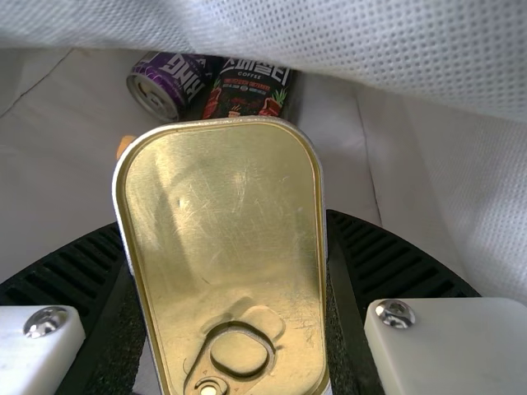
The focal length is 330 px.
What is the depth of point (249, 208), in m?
0.091
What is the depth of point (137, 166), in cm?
8.6
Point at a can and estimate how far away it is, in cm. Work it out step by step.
Position in the image: (218, 203)
Edges: (129, 264), (324, 253)
Apparent size = sqrt((324 - 129)**2 + (264 - 253)**2) = 195 px
Real size ~ 5.4 cm
Depth = focal length * real size / apparent size = 330 * 5.4 / 195 = 9.1 cm
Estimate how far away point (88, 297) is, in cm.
7.5
